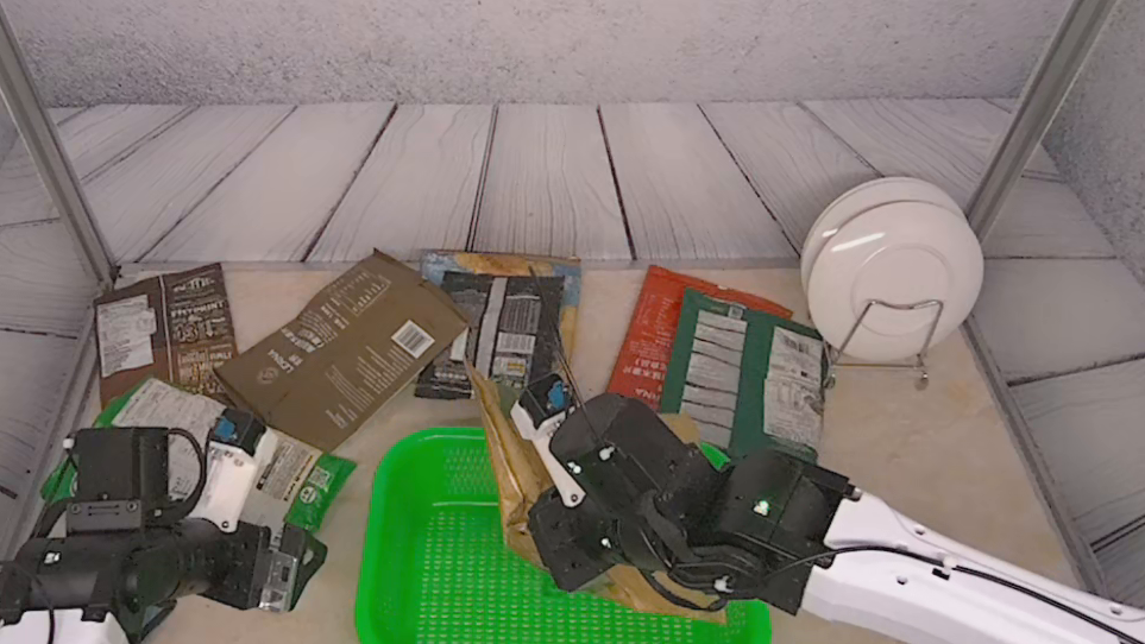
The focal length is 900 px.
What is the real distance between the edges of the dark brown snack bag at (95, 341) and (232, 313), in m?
0.172
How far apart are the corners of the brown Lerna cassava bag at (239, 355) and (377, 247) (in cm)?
23.0
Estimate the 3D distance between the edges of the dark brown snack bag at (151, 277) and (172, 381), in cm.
17.9
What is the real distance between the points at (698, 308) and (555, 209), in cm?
22.8
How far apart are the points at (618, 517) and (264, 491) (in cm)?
54.9
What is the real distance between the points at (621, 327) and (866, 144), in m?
0.378
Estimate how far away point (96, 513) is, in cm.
59.8
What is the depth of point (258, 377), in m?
1.081
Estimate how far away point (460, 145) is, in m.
1.121
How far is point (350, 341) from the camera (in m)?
1.123
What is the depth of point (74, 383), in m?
1.173
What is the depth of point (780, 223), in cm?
122.0
